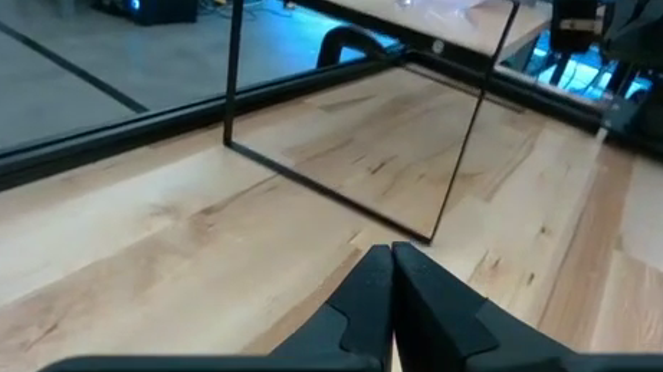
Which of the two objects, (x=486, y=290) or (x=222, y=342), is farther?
(x=486, y=290)

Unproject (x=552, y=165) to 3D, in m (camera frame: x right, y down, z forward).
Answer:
(0.260, -0.024, 0.538)

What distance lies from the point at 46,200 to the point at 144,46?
284.0cm

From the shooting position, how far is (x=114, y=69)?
2.494 metres

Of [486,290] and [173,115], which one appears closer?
[486,290]

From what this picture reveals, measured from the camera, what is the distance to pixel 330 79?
599mm

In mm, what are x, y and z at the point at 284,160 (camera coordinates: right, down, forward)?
(-43, -23, 425)

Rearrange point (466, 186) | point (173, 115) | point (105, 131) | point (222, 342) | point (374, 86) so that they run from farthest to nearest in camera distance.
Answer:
1. point (374, 86)
2. point (466, 186)
3. point (173, 115)
4. point (105, 131)
5. point (222, 342)

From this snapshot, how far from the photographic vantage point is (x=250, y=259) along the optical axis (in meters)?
0.310

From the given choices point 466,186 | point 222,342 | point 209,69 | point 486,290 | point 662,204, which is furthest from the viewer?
point 209,69

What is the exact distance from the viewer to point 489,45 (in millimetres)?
295

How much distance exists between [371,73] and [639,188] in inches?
14.93

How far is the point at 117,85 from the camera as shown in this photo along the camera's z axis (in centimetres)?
233.2

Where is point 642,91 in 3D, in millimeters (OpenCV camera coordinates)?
(426, -130, 621)

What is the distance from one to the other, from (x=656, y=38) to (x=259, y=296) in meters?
0.427

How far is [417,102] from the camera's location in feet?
2.038

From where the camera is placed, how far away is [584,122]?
0.662 meters

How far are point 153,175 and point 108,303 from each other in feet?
0.432

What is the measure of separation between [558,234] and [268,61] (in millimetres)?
2774

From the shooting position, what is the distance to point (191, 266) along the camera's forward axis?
0.964 ft

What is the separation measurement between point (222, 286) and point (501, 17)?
30.0 cm

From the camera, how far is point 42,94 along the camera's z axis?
2.098m
